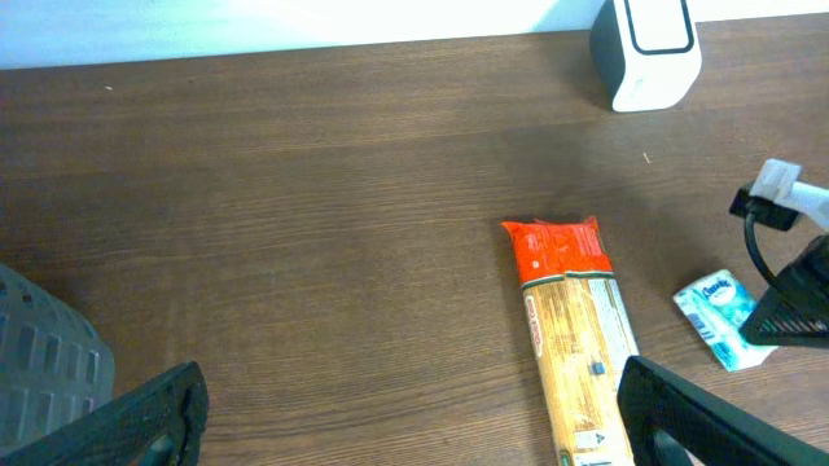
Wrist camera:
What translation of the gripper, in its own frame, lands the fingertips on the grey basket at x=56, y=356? Left by 22.3 centimeters; down by 11.0 centimeters; forward by 12.7 centimeters.
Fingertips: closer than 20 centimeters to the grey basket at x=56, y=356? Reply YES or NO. NO.
